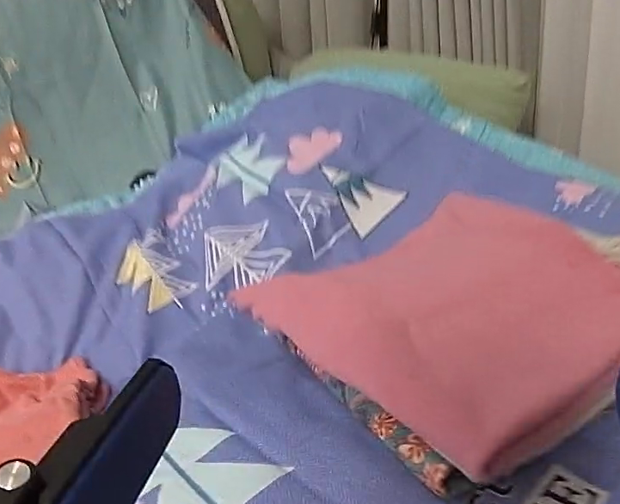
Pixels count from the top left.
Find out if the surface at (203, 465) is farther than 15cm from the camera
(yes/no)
Yes.

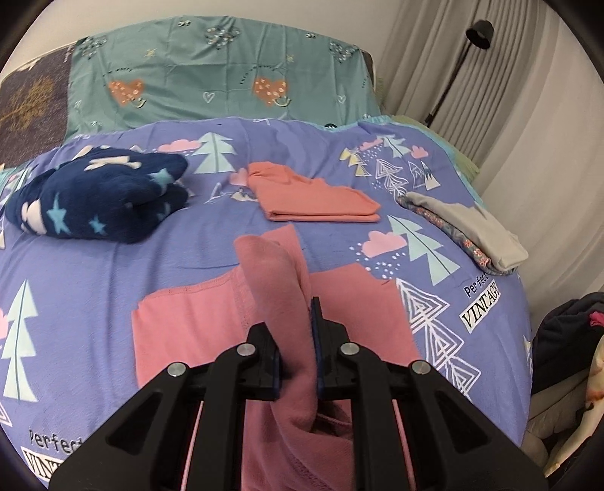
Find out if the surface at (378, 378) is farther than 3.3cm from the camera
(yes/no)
Yes.

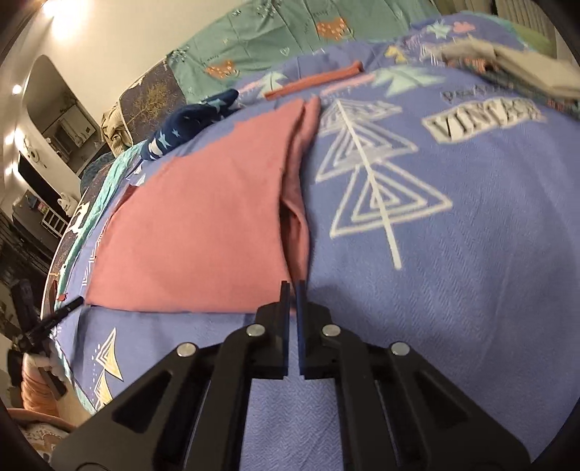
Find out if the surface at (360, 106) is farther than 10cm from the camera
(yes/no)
Yes.

